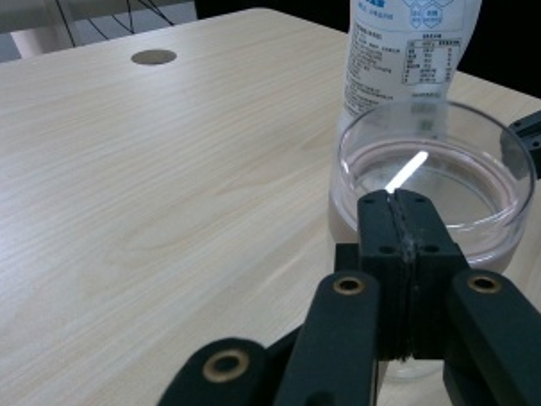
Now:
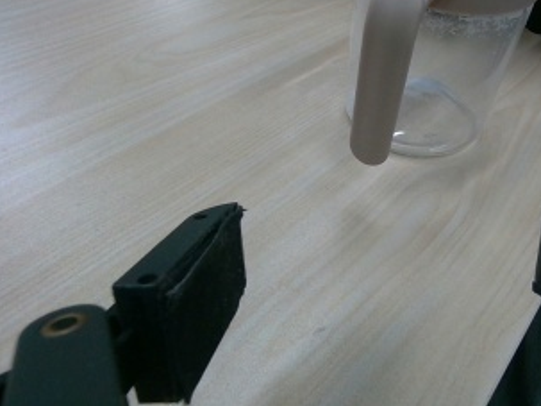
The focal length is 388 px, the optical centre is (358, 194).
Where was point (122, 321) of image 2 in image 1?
on the gripper
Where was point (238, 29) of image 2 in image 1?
[214, 209]
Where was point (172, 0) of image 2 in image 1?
[148, 175]
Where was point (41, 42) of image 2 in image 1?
[4, 244]
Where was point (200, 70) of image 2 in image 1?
[172, 271]
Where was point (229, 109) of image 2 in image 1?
[200, 328]
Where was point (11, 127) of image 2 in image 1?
out of view
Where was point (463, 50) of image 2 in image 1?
hidden
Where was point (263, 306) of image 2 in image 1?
out of view
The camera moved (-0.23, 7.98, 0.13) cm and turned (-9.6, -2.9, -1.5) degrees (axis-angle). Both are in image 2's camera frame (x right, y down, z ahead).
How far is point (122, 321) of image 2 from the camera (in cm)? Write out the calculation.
Same point in image 1: it moves with the camera, so can't triangulate
Depth by eye ≈ 6.2 cm
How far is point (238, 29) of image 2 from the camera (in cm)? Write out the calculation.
Same point in image 1: (214, 209)
Lens distortion: small
Without the rotation = (214, 209) rotated by (9.6, 2.9, 1.5) degrees = (235, 140)
Shift in y = 140 − 29 = 111 px
Pixels from centre = 140 − 194 = -54 px
Depth = (focal length × move down − pixels from centre × move ahead) / shift = (388 × 7.98 − (-54) × 0.13) / 111 = (3096.24 − (-7.02)) / 111 = 3103.26 / 111 = 28.0 cm
